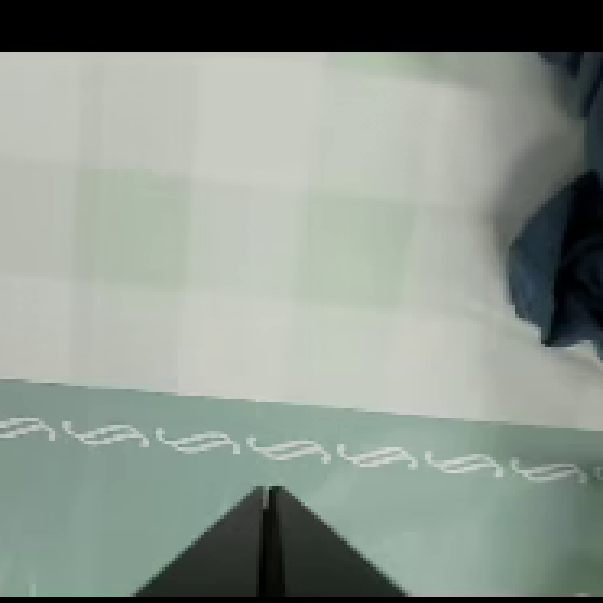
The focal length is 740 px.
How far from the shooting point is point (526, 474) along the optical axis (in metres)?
0.322

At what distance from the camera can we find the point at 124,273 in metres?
0.278

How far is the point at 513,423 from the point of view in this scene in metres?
0.316

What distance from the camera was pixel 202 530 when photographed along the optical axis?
0.308 meters

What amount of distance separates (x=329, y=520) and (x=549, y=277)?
0.134 m

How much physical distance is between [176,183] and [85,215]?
35 mm

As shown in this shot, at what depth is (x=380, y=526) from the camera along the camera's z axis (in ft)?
1.049

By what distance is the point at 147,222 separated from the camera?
0.274m

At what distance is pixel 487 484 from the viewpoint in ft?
1.053

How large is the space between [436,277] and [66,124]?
0.148m

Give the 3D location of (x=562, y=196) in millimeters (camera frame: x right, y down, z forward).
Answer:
(96, -38, 283)

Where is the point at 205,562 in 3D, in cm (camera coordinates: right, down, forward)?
(-1.8, 5.0, 13.8)

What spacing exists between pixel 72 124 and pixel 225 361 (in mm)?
103

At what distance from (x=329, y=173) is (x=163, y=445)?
0.413 ft

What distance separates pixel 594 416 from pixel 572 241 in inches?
3.30

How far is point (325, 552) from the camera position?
0.478ft

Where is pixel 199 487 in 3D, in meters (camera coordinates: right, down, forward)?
(-0.043, 0.078, 0.304)

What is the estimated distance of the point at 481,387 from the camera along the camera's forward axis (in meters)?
0.310
